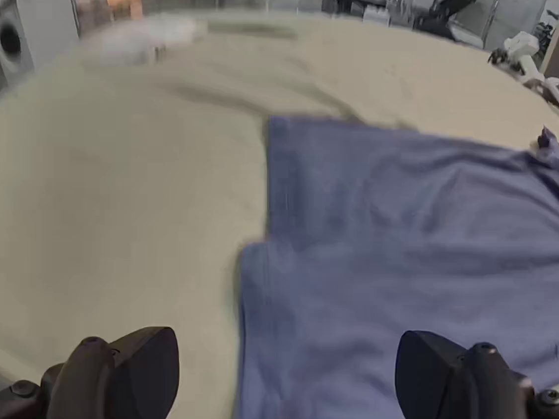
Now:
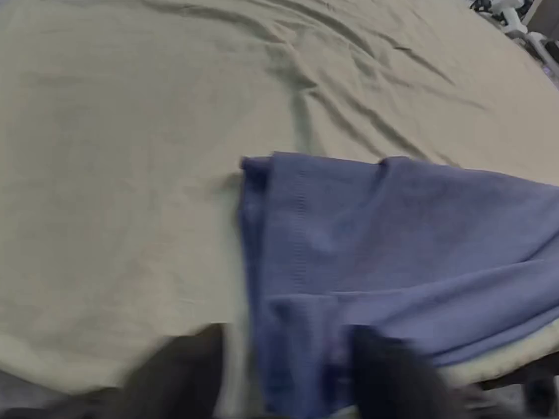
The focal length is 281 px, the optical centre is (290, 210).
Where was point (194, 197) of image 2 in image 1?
[210, 280]
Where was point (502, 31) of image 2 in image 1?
[520, 82]
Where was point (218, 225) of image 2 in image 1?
[228, 305]
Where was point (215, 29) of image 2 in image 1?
[237, 119]
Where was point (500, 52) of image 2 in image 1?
[516, 108]
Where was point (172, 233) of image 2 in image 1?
[190, 308]
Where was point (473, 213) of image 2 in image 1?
[463, 292]
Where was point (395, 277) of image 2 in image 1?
[375, 353]
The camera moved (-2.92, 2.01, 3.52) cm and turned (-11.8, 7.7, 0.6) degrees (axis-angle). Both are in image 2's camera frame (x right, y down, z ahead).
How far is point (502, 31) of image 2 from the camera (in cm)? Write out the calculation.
Same point in image 1: (520, 82)
Lens distortion: too large to triangulate
Estimated depth ≈ 65.3 cm
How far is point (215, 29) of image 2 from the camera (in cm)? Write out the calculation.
Same point in image 1: (237, 119)
Lens distortion: too large to triangulate
Estimated depth ≈ 26.3 cm
